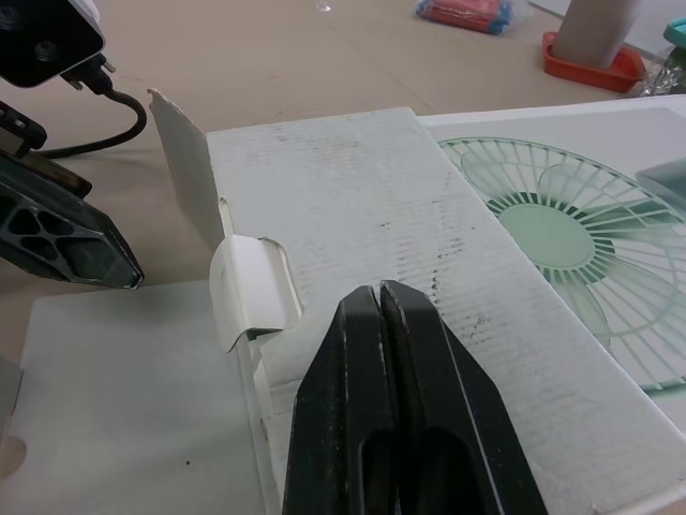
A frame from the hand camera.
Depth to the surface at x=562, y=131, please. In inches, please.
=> About 7.0in.
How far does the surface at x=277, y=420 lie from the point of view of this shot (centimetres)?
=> About 8.9cm.
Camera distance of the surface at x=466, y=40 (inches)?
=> About 19.0in.
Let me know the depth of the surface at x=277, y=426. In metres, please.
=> About 0.089m.
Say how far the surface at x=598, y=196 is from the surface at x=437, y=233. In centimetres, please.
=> About 6.7cm.
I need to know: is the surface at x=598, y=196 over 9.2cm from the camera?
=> Yes.
